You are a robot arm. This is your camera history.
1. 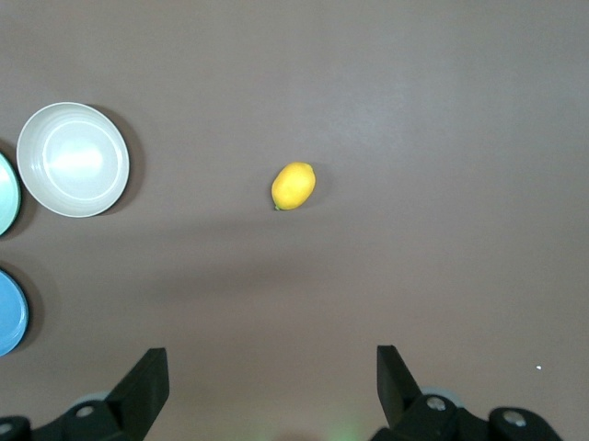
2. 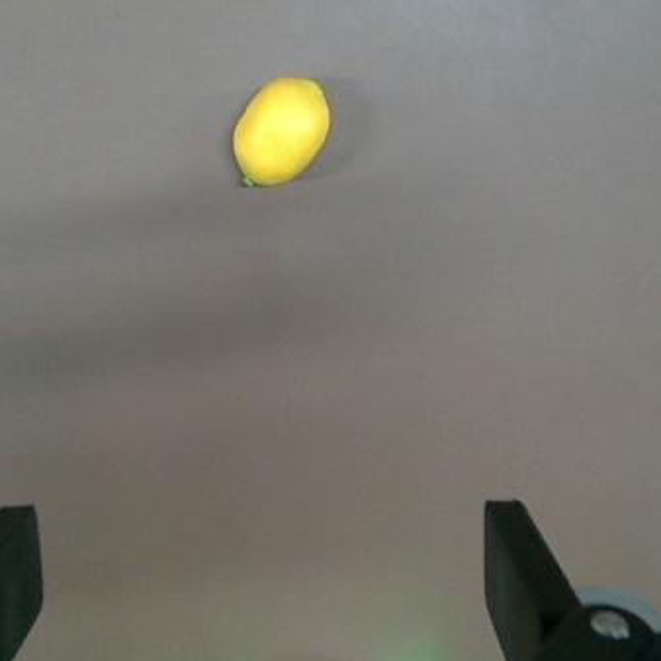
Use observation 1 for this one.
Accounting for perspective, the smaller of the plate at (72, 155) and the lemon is the lemon.
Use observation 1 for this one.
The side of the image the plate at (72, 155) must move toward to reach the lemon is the right.
